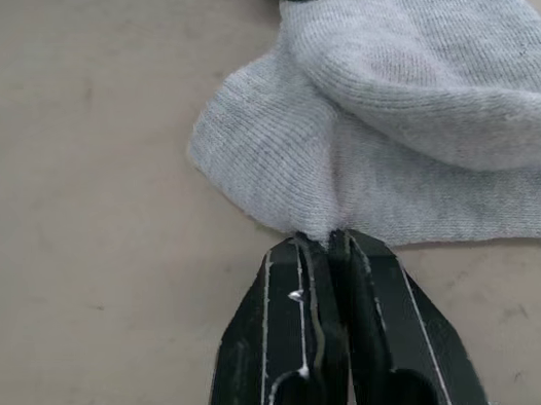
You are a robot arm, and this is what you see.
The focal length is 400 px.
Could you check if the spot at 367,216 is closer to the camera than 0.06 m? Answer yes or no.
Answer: No
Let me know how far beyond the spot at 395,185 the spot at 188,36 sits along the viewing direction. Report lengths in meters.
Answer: It's 0.039 m deeper.
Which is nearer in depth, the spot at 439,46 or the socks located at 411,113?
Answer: I'd say the socks located at 411,113.
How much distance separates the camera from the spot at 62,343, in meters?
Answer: The depth is 0.091 m.
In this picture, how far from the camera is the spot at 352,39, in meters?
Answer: Roughly 0.115 m.
